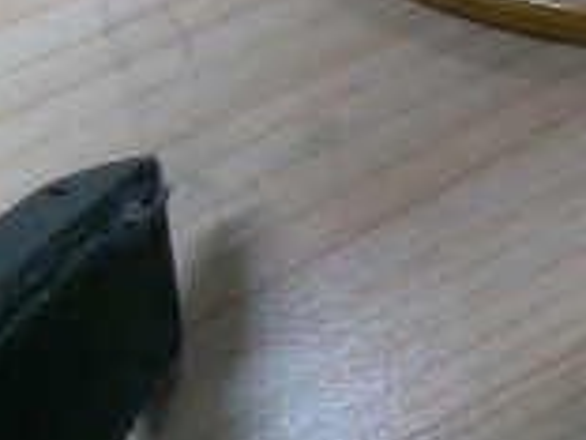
**Question:** I'd like the distance from the camera to point column 5, row 103.
[a] 12.7 centimetres
[b] 19.5 centimetres
[c] 30.0 centimetres
**Answer:** a

**Question:** I'd like the distance from the camera to point column 478, row 272.
[a] 10.2 centimetres
[b] 15.8 centimetres
**Answer:** a

**Question:** I'd like the distance from the camera to point column 35, row 178.
[a] 3.4 centimetres
[b] 12.2 centimetres
[c] 1.8 centimetres
[d] 6.4 centimetres
**Answer:** b

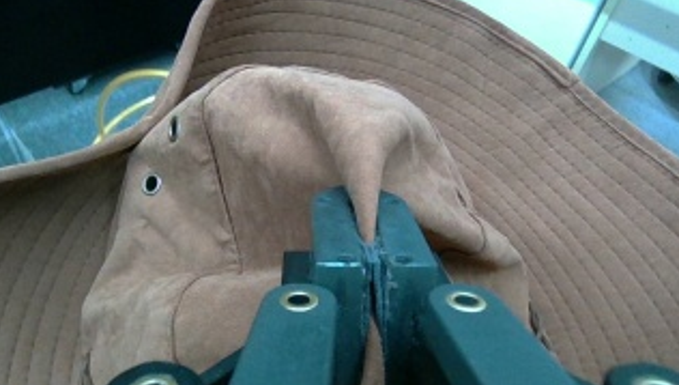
**Question:** I'd like the distance from the camera to point column 93, row 74.
[a] 146.7 centimetres
[b] 287.6 centimetres
[c] 74.8 centimetres
**Answer:** a

**Question:** I'd like the distance from the camera to point column 1, row 80.
[a] 67.6 centimetres
[b] 241.5 centimetres
[c] 127.8 centimetres
**Answer:** c

**Question:** I'd like the distance from the camera to point column 671, row 80.
[a] 320.6 centimetres
[b] 103.1 centimetres
[c] 181.8 centimetres
**Answer:** c

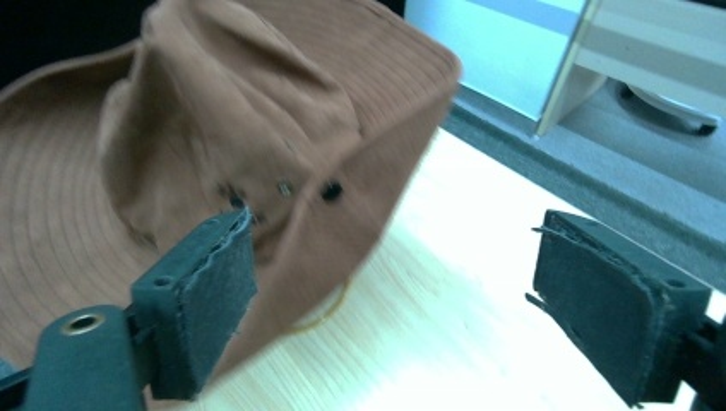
**Question:** I'd like the distance from the camera to point column 470, row 170.
[a] 101.2 centimetres
[b] 55.0 centimetres
**Answer:** b

**Question:** I'd like the distance from the camera to point column 725, row 266.
[a] 113.5 centimetres
[b] 53.8 centimetres
**Answer:** a

**Question:** I'd like the distance from the camera to point column 678, row 64.
[a] 259.9 centimetres
[b] 111.6 centimetres
[c] 170.3 centimetres
[d] 396.6 centimetres
**Answer:** b

